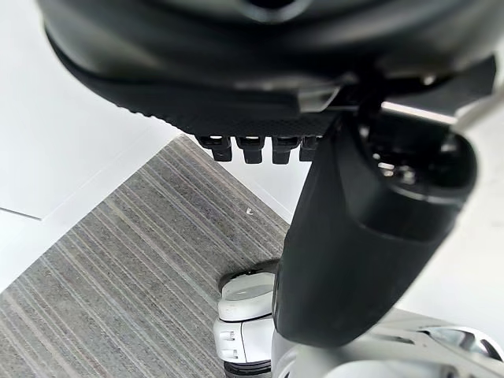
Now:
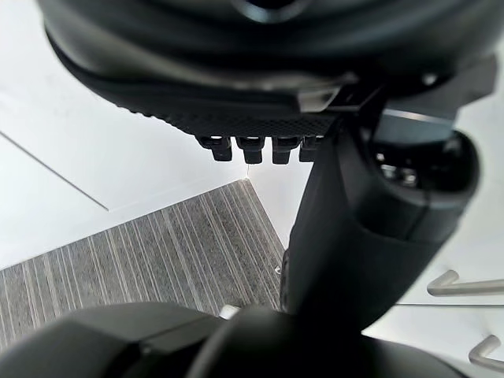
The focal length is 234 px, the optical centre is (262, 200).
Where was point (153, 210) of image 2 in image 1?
[96, 204]
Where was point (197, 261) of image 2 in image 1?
[164, 235]
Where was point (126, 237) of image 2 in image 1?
[79, 242]
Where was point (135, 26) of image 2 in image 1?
on the gripper
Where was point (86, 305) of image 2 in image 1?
[69, 323]
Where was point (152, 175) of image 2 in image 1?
[55, 158]
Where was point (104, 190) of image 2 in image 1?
[10, 196]
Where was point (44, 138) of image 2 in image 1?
out of view
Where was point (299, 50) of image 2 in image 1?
on the gripper
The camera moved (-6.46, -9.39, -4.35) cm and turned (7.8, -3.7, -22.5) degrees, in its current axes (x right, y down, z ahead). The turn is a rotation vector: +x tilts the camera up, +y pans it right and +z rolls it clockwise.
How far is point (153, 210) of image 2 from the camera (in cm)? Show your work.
In image 1: (96, 204)
Lens distortion: small
Without the rotation = (96, 204) rotated by (-7.8, 3.7, 22.5) degrees = (123, 176)
Parallax in y = 176 − 210 = -34 px
Pixels from centre = 176 − 200 = -24 px
Depth = (focal length × move down − pixels from centre × move ahead) ÷ parallax = (234 × (-9.39) − (-24) × (-4.35)) ÷ (-34) = (-2197.26 − 104.4) ÷ (-34) = -2301.66 ÷ (-34) = 67.7 cm
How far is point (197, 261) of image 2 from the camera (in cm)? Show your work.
In image 1: (164, 235)
Lens distortion: small
Without the rotation = (164, 235) rotated by (-7.8, 3.7, 22.5) degrees = (167, 229)
Parallax in y = 229 − 261 = -32 px
Pixels from centre = 229 − 200 = 29 px
Depth = (focal length × move down − pixels from centre × move ahead) ÷ parallax = (234 × (-9.39) − 29 × (-4.35)) ÷ (-32) = (-2197.26 − (-126.15)) ÷ (-32) = -2071.11 ÷ (-32) = 64.7 cm
